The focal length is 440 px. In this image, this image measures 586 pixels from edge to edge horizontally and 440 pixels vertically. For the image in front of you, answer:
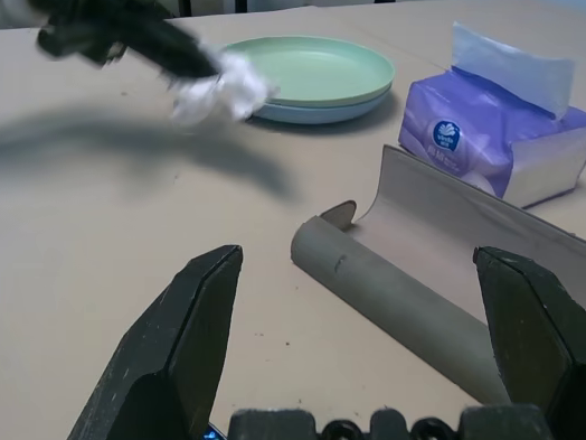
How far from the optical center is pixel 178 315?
8.9cm

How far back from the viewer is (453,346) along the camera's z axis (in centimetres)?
20.1

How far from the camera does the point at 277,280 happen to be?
248 mm

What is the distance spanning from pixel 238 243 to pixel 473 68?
22.9 cm

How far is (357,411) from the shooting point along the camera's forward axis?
19.0cm

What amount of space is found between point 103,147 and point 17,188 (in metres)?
0.070

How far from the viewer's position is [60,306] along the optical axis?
223mm

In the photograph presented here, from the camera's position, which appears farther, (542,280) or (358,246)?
(358,246)

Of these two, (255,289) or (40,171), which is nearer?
(255,289)

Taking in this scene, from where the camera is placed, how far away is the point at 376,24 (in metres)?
0.713

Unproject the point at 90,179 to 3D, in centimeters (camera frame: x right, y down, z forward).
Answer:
(-14.0, -2.8, 30.9)

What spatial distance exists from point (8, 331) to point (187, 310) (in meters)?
0.166

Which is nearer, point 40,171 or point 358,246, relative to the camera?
point 358,246

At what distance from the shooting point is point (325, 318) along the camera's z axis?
230 mm

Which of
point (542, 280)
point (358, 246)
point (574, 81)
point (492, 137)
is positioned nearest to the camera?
point (542, 280)

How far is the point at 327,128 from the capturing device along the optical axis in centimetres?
40.1

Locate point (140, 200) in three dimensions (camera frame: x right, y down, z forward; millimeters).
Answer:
(-100, -12, 294)

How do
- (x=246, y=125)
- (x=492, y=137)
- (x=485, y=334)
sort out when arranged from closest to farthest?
(x=485, y=334), (x=492, y=137), (x=246, y=125)

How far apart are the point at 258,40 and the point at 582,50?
55.2 centimetres

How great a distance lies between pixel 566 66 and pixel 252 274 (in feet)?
0.765

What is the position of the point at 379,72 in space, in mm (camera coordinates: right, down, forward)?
(92, -155, 459)

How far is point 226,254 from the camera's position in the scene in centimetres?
11.3

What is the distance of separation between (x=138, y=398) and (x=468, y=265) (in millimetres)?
223
